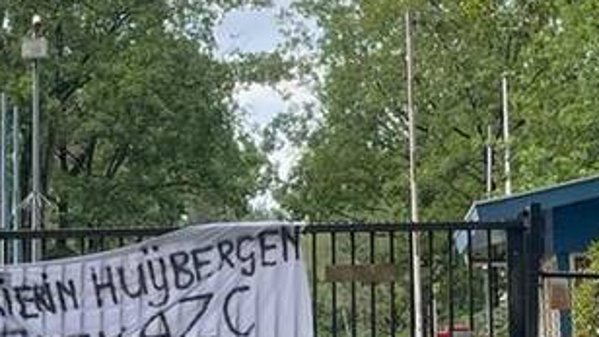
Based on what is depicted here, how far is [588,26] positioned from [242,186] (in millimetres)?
10012

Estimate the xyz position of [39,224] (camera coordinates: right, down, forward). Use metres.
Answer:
(-5.01, 1.09, 26.58)

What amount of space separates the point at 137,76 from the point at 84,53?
2.16m

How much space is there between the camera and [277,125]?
49402 mm

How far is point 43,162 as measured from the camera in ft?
116

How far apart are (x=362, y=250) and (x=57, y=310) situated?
1669 cm

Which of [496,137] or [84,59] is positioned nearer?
[84,59]

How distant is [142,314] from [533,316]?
2.60 m

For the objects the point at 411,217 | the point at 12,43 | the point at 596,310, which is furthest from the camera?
the point at 411,217

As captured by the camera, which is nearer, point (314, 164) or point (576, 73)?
point (576, 73)

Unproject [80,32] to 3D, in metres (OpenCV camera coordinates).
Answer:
(-5.50, -3.42, 34.80)

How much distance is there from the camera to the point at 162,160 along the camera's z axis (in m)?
35.6

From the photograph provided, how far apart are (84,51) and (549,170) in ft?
40.4

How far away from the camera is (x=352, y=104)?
47.4 meters

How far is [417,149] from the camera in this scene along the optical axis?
151 ft

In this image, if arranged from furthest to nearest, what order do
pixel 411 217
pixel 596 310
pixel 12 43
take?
pixel 411 217 > pixel 12 43 > pixel 596 310

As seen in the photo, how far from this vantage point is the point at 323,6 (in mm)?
49538

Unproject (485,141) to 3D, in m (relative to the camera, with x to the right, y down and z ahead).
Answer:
(5.94, -0.86, 44.48)

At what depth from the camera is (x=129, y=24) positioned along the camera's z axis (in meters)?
35.7

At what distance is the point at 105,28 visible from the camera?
116 feet

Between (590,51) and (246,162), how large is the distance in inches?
378

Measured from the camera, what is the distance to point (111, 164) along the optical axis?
120ft

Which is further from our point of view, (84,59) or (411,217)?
(411,217)
